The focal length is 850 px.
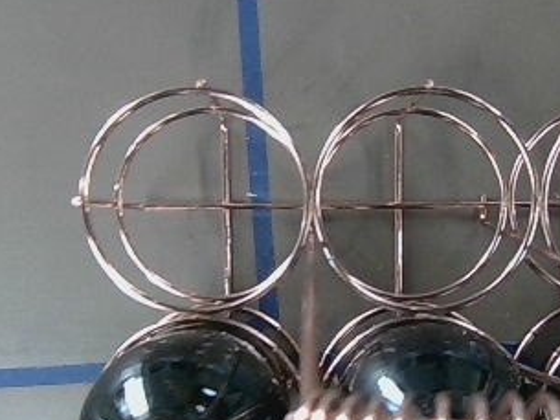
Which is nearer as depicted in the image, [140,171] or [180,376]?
[180,376]

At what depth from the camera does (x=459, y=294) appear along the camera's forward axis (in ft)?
1.410

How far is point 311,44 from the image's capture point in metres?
0.435

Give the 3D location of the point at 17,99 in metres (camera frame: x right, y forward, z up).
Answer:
(-0.130, 0.445, 0.054)

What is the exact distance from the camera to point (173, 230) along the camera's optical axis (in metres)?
0.441

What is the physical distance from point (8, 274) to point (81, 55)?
0.117 m

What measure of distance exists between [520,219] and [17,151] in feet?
0.842

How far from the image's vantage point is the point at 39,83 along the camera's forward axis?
44.4 centimetres

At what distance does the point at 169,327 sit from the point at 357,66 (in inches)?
7.22

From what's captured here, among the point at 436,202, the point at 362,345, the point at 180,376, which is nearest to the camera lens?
the point at 180,376

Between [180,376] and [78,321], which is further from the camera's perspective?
[78,321]

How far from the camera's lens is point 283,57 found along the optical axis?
43.6 cm

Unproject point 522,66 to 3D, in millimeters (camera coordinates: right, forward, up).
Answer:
(122, 428, 72)

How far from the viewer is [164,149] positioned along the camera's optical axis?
441 mm

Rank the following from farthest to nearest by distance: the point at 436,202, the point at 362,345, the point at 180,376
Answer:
the point at 436,202, the point at 362,345, the point at 180,376

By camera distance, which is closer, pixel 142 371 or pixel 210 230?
pixel 142 371

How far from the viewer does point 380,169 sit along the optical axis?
0.433 m

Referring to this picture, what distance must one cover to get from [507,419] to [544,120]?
336 millimetres

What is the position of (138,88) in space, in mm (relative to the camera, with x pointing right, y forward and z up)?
(-70, 441, 60)

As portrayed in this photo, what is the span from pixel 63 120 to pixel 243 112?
91 mm

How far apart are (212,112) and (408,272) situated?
12.8 centimetres

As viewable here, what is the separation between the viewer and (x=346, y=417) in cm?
12.2

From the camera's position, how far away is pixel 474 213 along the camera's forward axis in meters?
0.430
